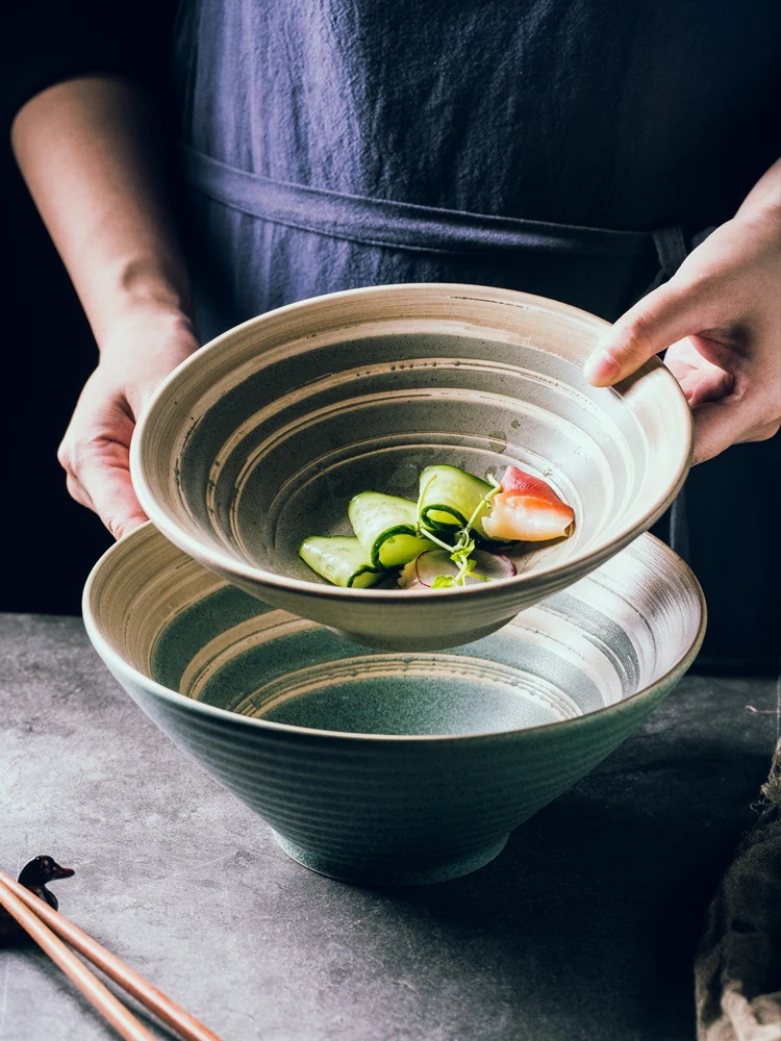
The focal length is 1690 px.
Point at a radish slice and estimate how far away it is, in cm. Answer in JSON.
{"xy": [448, 567], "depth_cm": 61.8}
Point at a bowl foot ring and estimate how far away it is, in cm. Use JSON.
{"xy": [391, 865], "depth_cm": 58.8}
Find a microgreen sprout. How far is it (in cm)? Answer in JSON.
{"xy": [460, 541], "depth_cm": 62.2}
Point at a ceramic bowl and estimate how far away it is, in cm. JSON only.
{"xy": [393, 712], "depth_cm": 65.7}
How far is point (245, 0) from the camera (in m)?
0.741
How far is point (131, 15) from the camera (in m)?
0.829
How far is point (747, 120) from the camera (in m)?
0.707
